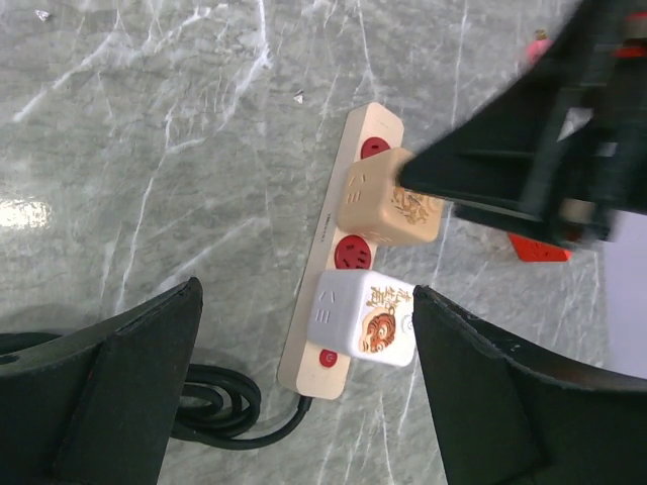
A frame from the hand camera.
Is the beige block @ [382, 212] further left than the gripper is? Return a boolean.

false

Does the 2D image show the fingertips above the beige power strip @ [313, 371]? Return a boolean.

true

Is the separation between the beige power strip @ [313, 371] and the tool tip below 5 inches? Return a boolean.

false

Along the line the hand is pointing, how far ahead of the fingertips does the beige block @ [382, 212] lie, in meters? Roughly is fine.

0.10

